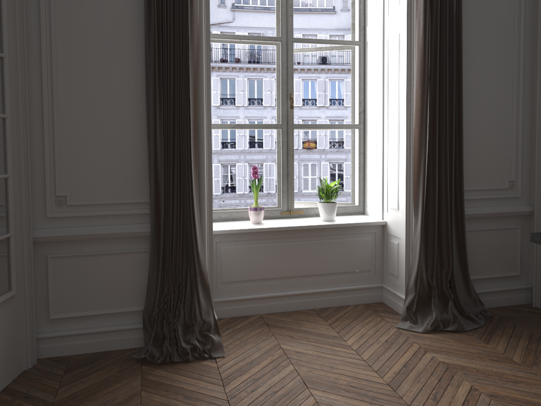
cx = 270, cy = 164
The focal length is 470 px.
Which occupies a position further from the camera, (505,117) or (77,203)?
(505,117)

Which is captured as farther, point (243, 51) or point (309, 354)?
point (243, 51)

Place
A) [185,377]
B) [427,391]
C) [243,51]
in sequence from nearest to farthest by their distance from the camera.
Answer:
[427,391]
[185,377]
[243,51]

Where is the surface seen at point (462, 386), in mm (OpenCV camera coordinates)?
(1057, 1217, 2571)

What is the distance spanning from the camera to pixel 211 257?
10.5ft

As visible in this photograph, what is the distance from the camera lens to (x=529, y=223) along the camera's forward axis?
3.87 metres

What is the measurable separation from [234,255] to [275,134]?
3.54 meters

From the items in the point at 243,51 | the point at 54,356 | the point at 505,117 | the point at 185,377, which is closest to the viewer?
the point at 185,377

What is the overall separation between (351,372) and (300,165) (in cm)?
445

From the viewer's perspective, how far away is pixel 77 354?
300 centimetres

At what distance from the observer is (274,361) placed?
2.88 meters

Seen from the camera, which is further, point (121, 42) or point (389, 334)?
point (389, 334)

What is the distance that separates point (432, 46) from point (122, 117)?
226 cm

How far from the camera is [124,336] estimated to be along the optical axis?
10.1 feet

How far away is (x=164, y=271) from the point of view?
3028mm

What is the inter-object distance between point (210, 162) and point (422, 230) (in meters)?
1.62

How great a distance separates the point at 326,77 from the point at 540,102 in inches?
143

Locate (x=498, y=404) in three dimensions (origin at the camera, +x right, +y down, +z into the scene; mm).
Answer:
(1169, 1225, 2389)

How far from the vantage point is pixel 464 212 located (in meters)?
3.54

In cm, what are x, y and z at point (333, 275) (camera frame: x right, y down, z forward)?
(52, 90, 384)

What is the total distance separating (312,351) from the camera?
3.01 m

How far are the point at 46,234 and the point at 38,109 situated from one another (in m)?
0.78

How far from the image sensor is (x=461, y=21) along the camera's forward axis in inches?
137
